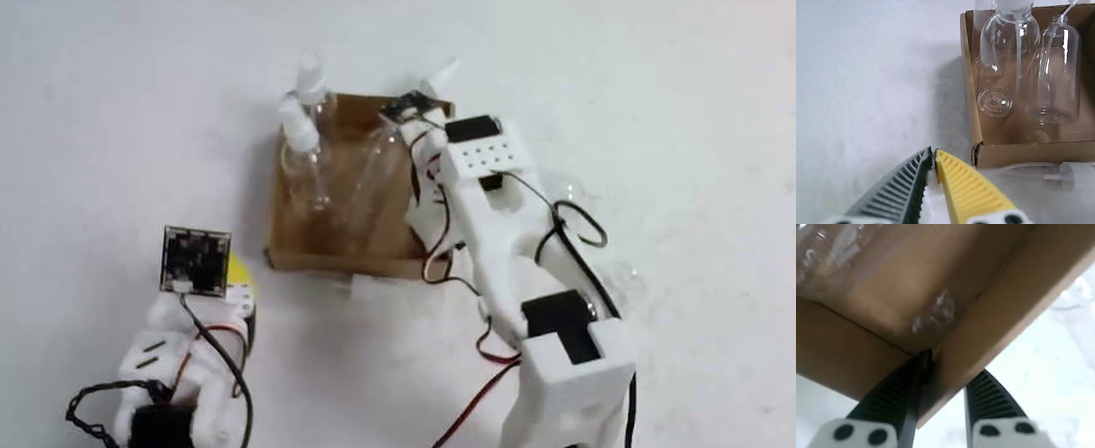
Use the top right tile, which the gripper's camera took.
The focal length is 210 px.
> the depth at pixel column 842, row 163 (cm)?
Around 21.8 centimetres.
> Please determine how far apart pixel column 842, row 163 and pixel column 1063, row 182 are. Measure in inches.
Around 8.4 inches.
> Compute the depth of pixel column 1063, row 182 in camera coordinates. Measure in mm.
Around 192 millimetres.
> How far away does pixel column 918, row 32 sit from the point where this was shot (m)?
Around 0.316 metres.
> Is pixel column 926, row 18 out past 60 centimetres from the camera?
No.
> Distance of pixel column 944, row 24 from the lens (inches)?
Around 12.7 inches.
